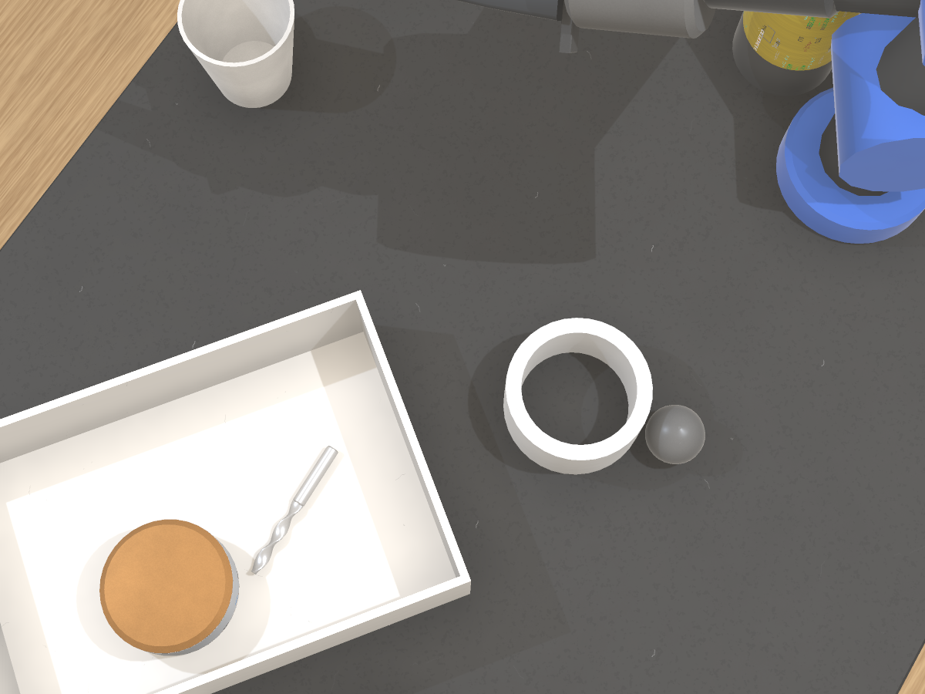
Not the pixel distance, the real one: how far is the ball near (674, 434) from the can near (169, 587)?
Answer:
Approximately 13.4 in.
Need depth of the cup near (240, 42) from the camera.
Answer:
Approximately 40.0 in.
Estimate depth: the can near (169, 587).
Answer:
Approximately 34.3 in.
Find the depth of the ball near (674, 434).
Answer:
Approximately 35.4 in.
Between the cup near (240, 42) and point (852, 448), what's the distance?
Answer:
Approximately 20.8 in.
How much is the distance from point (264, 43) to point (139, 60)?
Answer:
Approximately 38.0 in.
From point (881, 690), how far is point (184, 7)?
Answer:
Approximately 25.6 in.
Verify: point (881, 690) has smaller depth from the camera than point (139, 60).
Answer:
Yes.
